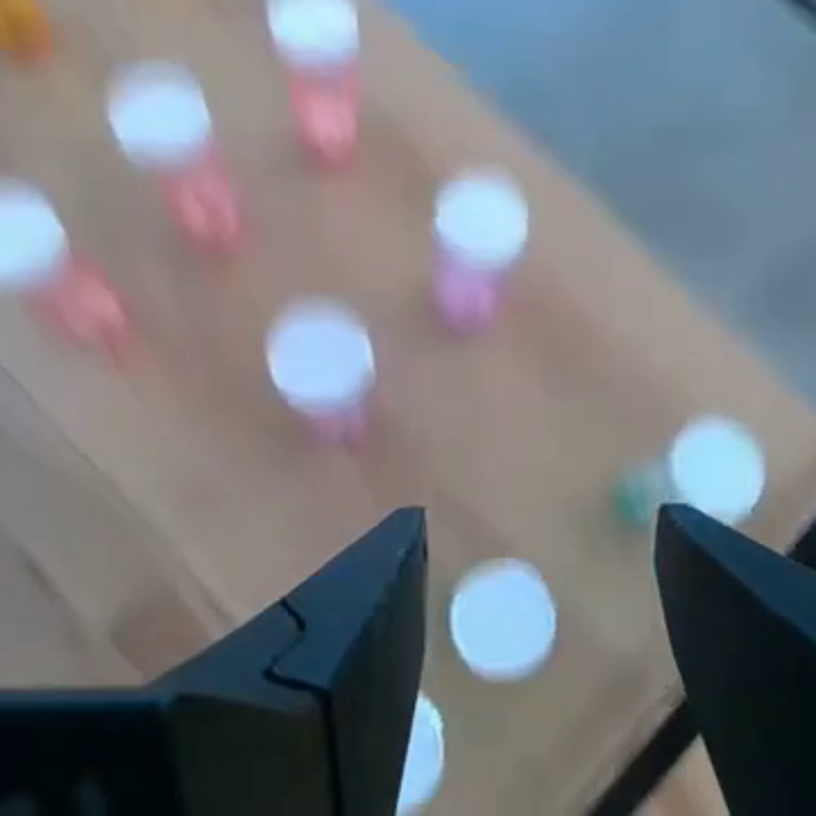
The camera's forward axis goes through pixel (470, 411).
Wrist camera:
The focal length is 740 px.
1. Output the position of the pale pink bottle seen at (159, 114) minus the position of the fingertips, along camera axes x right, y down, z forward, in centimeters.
(-10.2, -10.2, 9.7)
